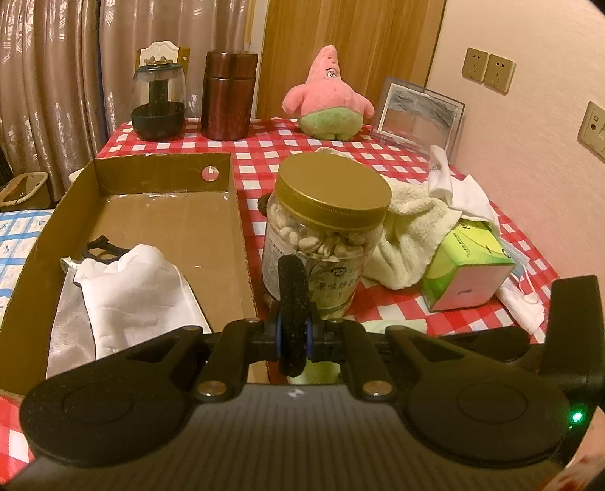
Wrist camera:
Guess how far the green tissue box located at (x=469, y=272) is from the lens. Reply in plain English.
Answer: About 0.242 metres from the camera.
Guess how far the cardboard box located at (x=159, y=227) is from the lens. Reply in plain English.
Answer: About 0.326 metres from the camera.
Guess how far the face mask located at (x=526, y=298) is from the lens. Reply in plain English.
Answer: About 0.283 metres from the camera.
Guess how far the pink star plush located at (x=327, y=94) is from the lens. Reply in plain English.
Answer: About 0.553 metres from the camera.
Guess how far the cream towel located at (x=408, y=234) is from the lens. Reply in plain English.
Answer: About 0.312 metres from the camera.
Guess how far the spot at pixel (x=396, y=84) is from the lens. Reply in plain English.
Answer: About 0.608 metres from the camera.
